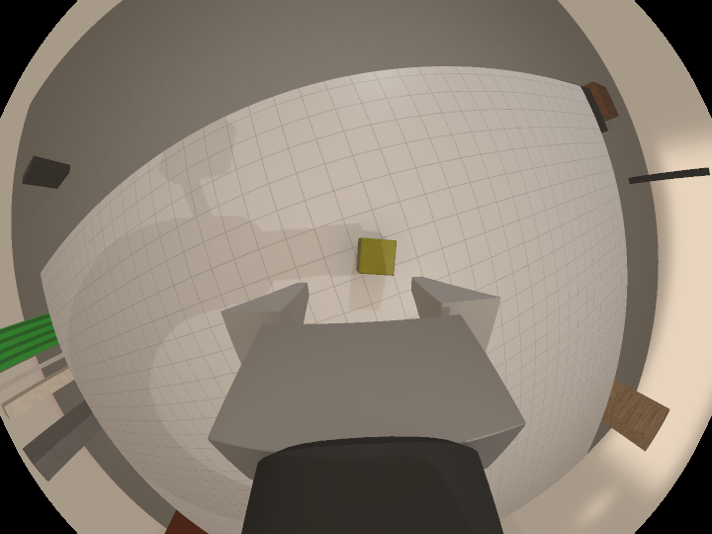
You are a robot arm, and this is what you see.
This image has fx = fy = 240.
<question>In terms of distance from the camera, does the surface at (x=587, y=341) exceed the block at pixel (x=376, y=256)? Answer yes or no.</question>
<answer>Yes.</answer>
<question>Is the surface at (x=532, y=357) at less than 0.1 metres from the camera? Answer yes or no.</question>
<answer>No.</answer>
<question>the depth at the surface at (x=240, y=80)? A rough figure will do.</question>
<answer>Roughly 0.95 metres.</answer>
<question>Compare the surface at (x=363, y=82) with the surface at (x=575, y=224): which one is closer to the camera?</question>
<answer>The surface at (x=363, y=82) is nearer the lens.</answer>
<question>Of the two, the surface at (x=608, y=266) and the surface at (x=261, y=229), which is closest to the camera?</question>
<answer>the surface at (x=261, y=229)</answer>
<question>how far is the block at pixel (x=376, y=256) from the surface at (x=240, y=80) in real life
A rough figure will do.</question>
<answer>My estimate is 1.44 metres.</answer>
